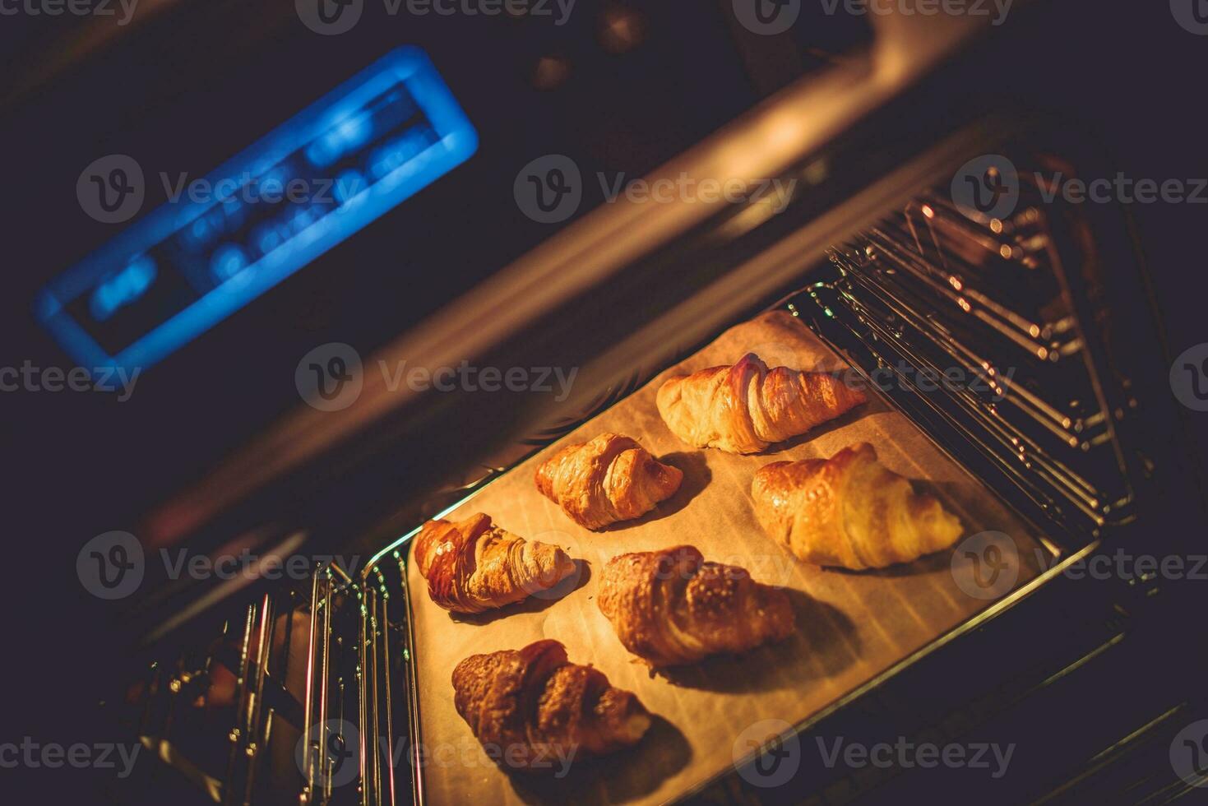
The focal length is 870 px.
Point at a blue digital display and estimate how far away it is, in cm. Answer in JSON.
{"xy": [261, 218], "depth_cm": 33.8}
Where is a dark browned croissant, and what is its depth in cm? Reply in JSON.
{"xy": [850, 510], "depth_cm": 46.6}
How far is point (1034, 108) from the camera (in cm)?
25.5
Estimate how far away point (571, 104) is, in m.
0.377
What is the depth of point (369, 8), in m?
0.352
